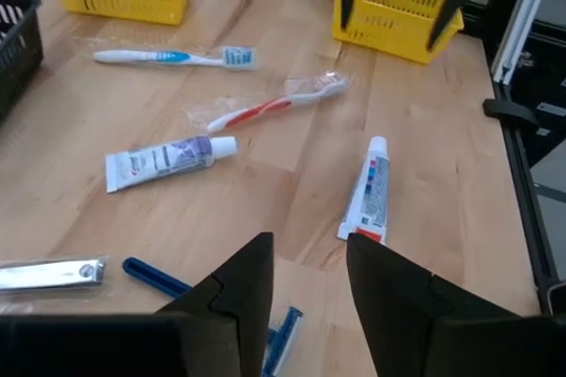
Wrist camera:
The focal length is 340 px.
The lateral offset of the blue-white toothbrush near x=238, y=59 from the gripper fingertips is 6 cm to the left.
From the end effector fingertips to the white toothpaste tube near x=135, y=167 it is 19 cm.
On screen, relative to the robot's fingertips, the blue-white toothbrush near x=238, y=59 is higher.
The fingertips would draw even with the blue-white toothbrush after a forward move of 28 cm.
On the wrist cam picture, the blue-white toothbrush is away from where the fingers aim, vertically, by 6 cm up.
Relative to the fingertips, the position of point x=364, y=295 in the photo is lower.
